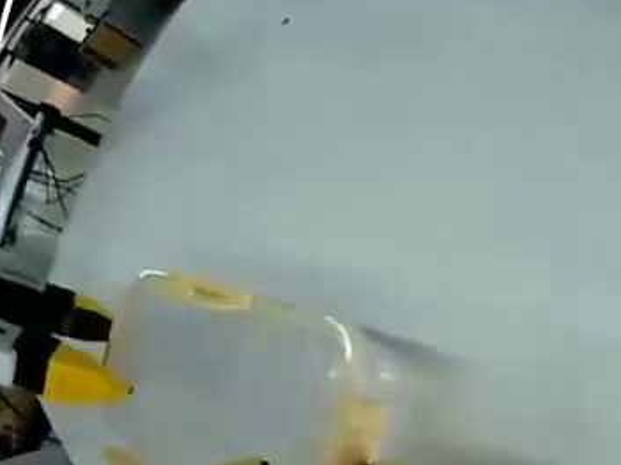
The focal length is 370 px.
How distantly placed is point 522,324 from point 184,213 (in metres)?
0.304

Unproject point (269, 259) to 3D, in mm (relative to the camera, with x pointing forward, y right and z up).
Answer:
(260, -28, -18)

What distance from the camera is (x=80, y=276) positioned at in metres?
0.490

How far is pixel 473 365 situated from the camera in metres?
0.157

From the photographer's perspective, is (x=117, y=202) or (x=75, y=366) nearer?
(x=75, y=366)

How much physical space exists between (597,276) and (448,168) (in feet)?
0.335

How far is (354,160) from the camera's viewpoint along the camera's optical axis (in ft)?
0.818

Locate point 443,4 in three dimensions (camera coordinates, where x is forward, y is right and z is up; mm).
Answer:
(264, 110, 201)

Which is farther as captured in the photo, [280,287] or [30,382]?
[280,287]

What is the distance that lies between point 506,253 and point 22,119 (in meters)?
0.813

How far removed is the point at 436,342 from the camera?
0.564ft

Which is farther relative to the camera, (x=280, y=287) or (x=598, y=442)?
(x=280, y=287)

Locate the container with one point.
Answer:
(234, 375)

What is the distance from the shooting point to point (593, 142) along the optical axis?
0.159 m

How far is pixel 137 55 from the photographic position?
3.802 meters

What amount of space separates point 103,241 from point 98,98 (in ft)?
14.062

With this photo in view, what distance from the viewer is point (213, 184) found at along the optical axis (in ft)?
1.113

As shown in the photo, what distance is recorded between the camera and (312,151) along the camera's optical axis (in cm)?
27.7
